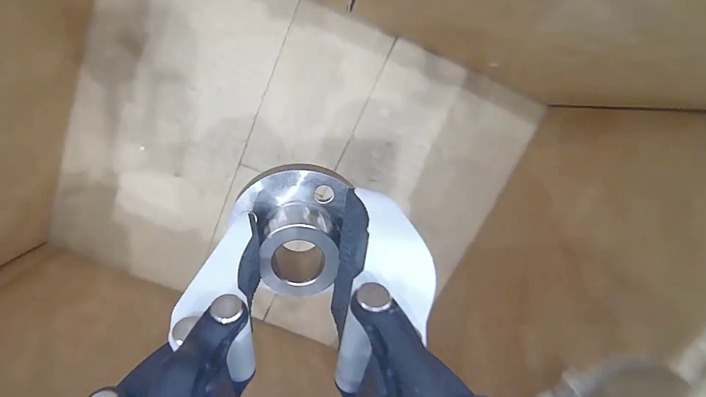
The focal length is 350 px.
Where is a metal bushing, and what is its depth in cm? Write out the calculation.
Position in the image: (299, 203)
Edges: (277, 293), (297, 165)
Apparent span = √((297 - 277)² + (293 - 165)²) = 130 px
True span ≈ 4.7 cm
Depth = focal length · true span / apparent span = 350 · 4.7 / 130 = 12.7 cm
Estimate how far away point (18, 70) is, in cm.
16.8
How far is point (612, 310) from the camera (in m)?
0.132
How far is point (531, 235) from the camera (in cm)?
19.2
